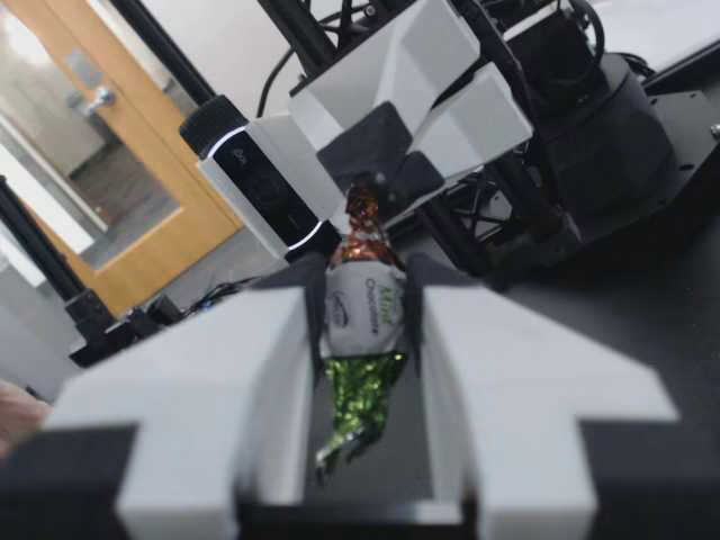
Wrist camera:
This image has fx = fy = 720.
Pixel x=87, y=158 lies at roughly 369 cm from the camera.
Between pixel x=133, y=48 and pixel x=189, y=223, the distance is 91 cm.
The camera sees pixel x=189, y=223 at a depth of 380 cm.
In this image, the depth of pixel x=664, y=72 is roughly 72 cm.
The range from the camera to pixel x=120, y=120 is 351 cm.
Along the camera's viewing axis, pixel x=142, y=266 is 388 cm out.
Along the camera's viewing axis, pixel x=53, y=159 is 370 cm out.
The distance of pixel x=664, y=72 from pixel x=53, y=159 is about 355 cm.
